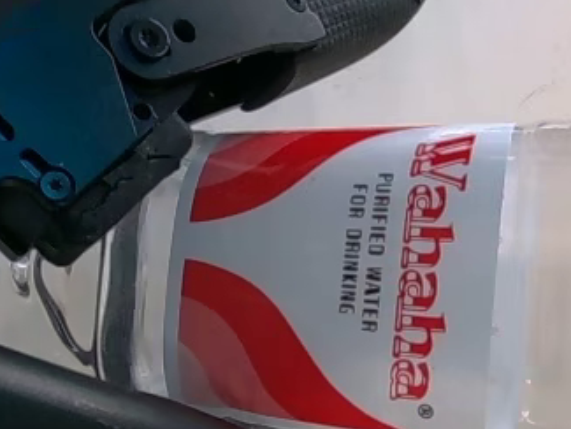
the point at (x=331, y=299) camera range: 0.086 meters
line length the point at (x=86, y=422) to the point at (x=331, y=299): 0.035 meters
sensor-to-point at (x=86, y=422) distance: 0.061 meters
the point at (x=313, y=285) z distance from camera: 0.087 meters
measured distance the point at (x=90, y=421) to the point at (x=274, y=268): 0.034 meters
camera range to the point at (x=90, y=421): 0.061 meters
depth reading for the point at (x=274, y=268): 0.089 meters
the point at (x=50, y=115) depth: 0.077 meters
